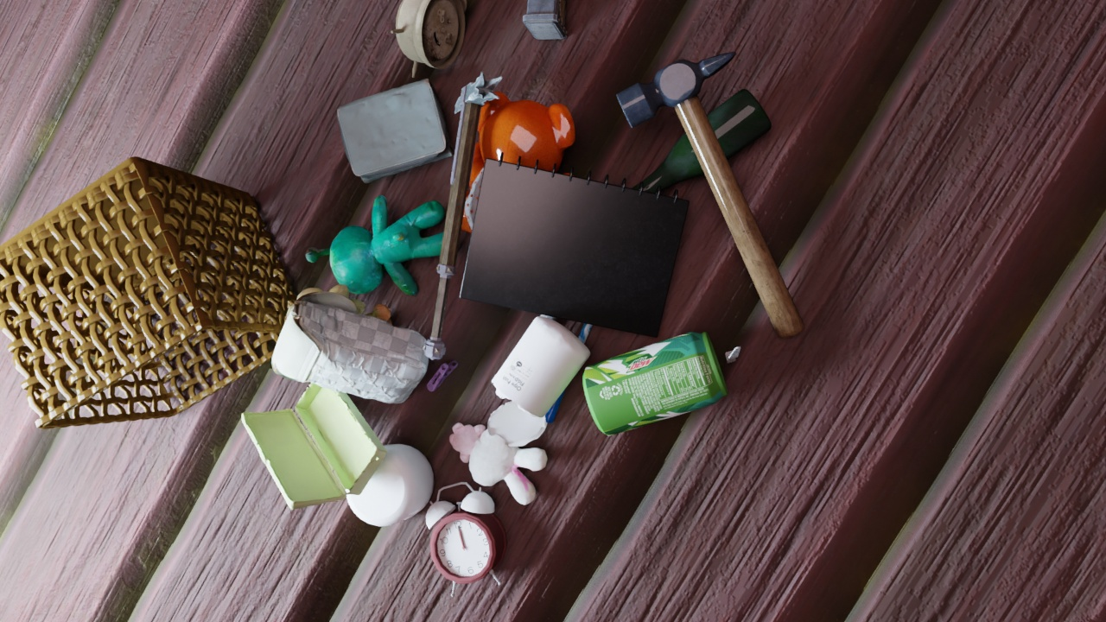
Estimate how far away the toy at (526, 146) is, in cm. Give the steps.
Edges: (495, 93), (472, 229)
Actual span parallel to the image plane ~ 16.4 cm
Span in the image = sqrt((495 - 472)**2 + (229 - 93)**2) = 138 px
Focal length ~ 790 px
Depth = focal length * actual span / span in the image = 790 * 16.4 / 138 = 93.9 cm
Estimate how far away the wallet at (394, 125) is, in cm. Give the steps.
Edges: (344, 151), (443, 120)
Actual span parallel to the image plane ~ 13.0 cm
Span in the image = sqrt((443 - 344)**2 + (151 - 120)**2) = 104 px
Depth = focal length * actual span / span in the image = 790 * 13.0 / 104 = 98.8 cm
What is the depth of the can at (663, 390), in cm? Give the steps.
Edges: (587, 406), (719, 363)
Actual span parallel to the image plane ~ 15.3 cm
Span in the image = sqrt((719 - 587)**2 + (406 - 363)**2) = 139 px
Depth = focal length * actual span / span in the image = 790 * 15.3 / 139 = 87.0 cm
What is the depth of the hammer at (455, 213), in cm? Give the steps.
Edges: (482, 74), (424, 353)
Actual span parallel to the image plane ~ 32.8 cm
Span in the image = sqrt((482 - 424)**2 + (353 - 74)**2) = 285 px
Depth = focal length * actual span / span in the image = 790 * 32.8 / 285 = 90.9 cm
